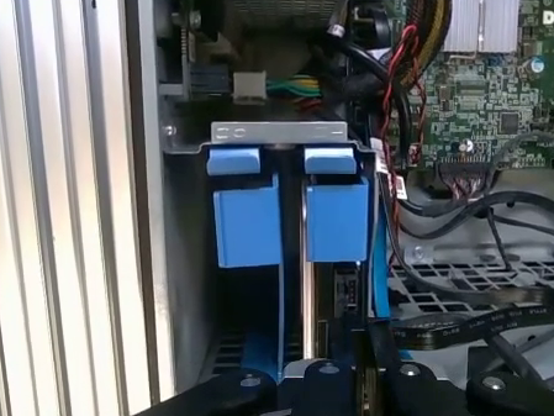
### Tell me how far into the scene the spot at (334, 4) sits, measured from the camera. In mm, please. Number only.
208

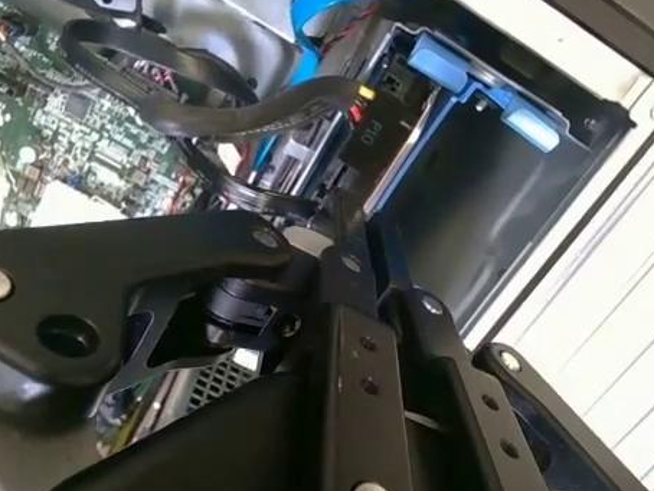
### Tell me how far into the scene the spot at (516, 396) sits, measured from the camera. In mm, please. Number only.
109

